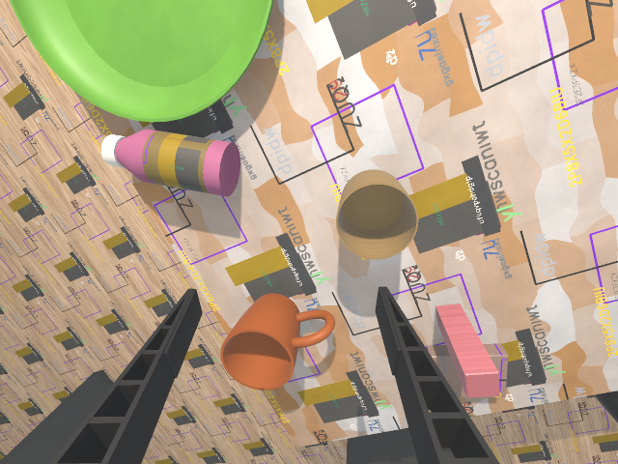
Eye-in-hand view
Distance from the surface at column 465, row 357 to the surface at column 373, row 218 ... 14.6 cm
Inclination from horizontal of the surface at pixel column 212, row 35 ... 0 deg
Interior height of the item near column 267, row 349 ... 7.3 cm
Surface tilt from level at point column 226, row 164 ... 90 deg
